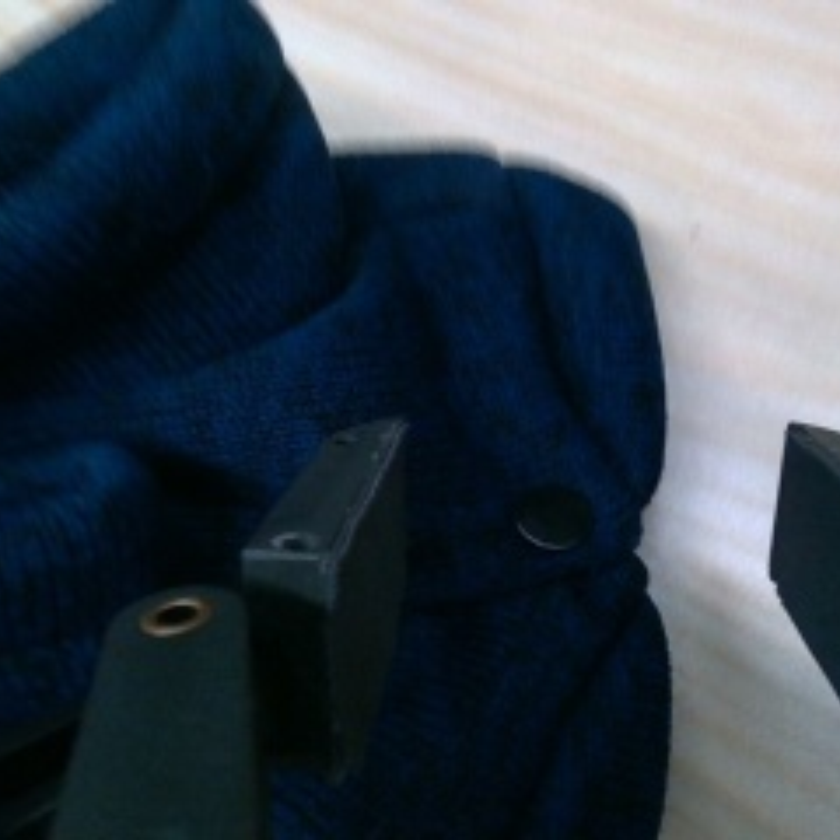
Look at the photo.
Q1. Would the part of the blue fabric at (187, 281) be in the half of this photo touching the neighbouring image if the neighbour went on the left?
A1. yes

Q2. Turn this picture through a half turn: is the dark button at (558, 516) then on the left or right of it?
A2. left

